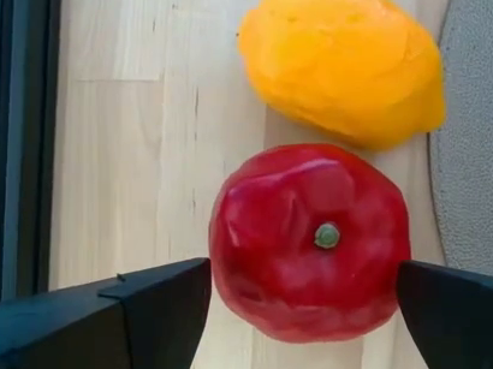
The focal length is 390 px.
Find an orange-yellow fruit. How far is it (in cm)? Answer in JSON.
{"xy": [346, 63], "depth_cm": 12.6}
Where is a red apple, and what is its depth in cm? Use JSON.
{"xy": [307, 244], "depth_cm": 10.5}
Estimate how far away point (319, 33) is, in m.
0.127
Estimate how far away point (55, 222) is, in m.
0.188
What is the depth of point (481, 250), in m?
0.154
